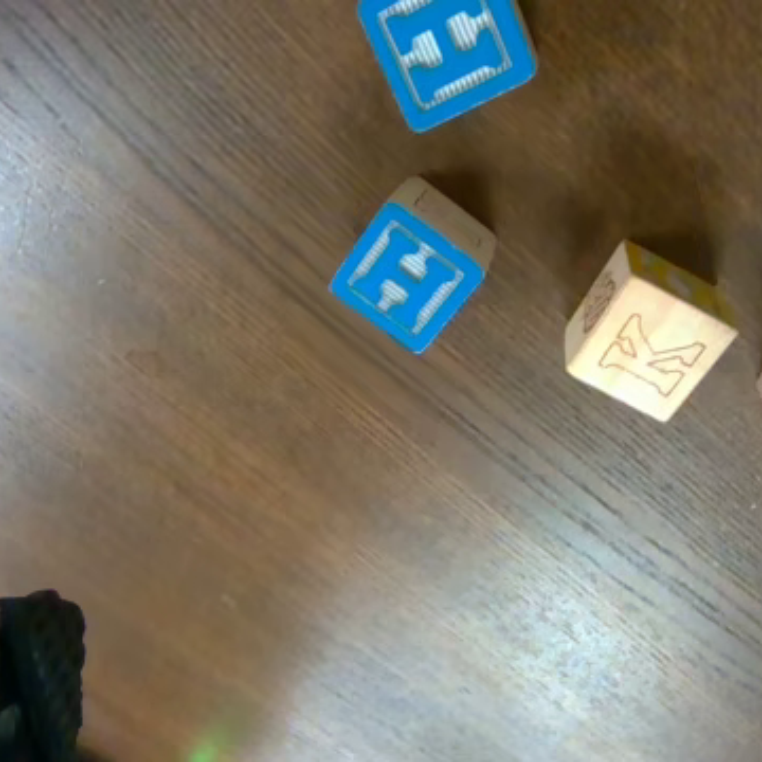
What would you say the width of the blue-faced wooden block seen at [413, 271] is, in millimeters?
30 mm

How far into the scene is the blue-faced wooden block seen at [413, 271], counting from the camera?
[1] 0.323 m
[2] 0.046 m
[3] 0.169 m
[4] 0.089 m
[3]

